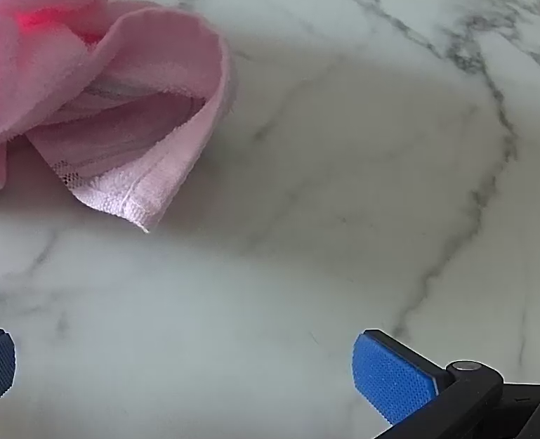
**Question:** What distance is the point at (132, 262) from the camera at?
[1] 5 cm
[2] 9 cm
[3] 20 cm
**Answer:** [3] 20 cm

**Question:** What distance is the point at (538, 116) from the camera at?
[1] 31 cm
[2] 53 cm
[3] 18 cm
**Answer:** [1] 31 cm

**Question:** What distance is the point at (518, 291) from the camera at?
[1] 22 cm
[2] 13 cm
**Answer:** [1] 22 cm

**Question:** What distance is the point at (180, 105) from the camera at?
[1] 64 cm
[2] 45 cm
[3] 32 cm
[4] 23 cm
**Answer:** [4] 23 cm

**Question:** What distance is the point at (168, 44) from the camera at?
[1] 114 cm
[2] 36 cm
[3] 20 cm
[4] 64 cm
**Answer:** [3] 20 cm

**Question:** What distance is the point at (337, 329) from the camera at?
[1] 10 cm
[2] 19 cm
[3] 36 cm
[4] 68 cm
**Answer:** [2] 19 cm

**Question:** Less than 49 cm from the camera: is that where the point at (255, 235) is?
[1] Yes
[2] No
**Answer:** [1] Yes

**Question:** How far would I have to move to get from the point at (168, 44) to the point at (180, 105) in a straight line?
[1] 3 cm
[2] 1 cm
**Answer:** [1] 3 cm

